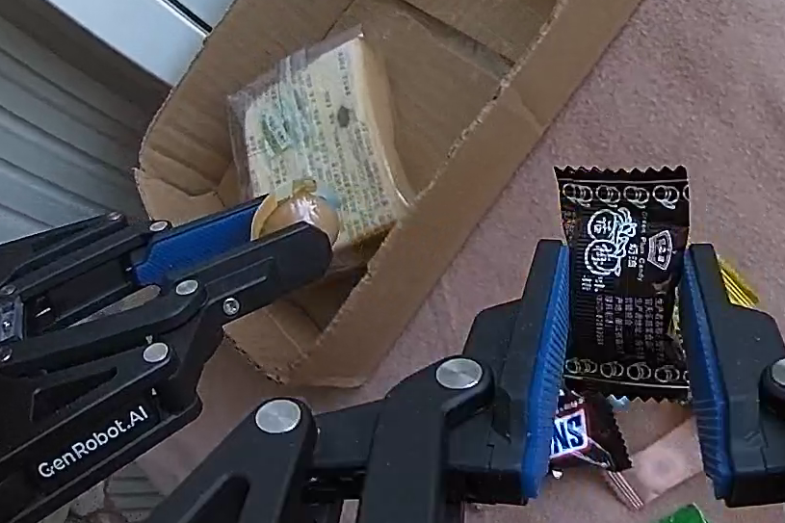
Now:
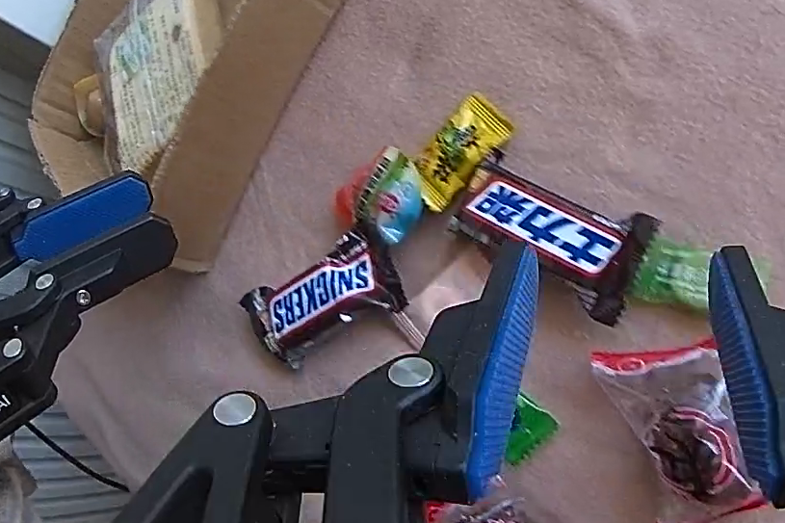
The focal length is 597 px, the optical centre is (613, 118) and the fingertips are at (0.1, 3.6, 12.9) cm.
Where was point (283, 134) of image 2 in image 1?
[473, 255]
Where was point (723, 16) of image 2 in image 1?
out of view
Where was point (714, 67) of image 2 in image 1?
out of view
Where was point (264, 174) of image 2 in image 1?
[446, 295]
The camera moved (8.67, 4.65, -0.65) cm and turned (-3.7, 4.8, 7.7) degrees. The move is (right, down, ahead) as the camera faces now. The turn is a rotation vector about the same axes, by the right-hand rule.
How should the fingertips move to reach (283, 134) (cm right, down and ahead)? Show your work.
Match in image 1: (473, 255)
Lens distortion: too large to triangulate
Depth ≈ 26.4 cm
Right of the camera ≈ -16.4 cm
Down from the camera ≈ 0.8 cm
From the fingertips = (right, down, depth) − fingertips = (-16.4, 0.8, 26.4) − (0.1, 3.6, 12.9) = (-16.5, -2.8, 13.5) cm
Between the fingers? no
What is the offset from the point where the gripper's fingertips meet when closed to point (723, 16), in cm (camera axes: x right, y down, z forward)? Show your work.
Match in image 1: out of view, so can't triangulate
Depth ≈ 24.2 cm
Right of the camera ≈ 4.6 cm
Down from the camera ≈ -4.2 cm
From the fingertips = (right, down, depth) − fingertips = (4.6, -4.2, 24.2) − (0.1, 3.6, 12.9) = (4.5, -7.8, 11.3) cm
Between the fingers? no
